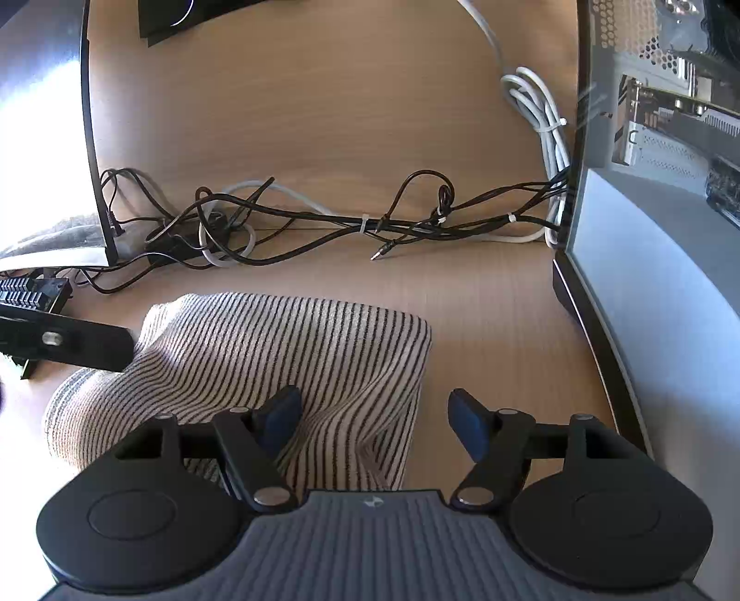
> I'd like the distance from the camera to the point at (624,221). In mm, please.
Depth: 174 mm.
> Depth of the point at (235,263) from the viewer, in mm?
Approximately 352 mm.
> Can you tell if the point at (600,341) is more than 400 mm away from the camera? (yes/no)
no
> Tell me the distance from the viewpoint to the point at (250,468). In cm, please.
6.4 cm or so.
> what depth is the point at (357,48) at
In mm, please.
262 mm or so.
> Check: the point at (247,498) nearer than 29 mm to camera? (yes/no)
no
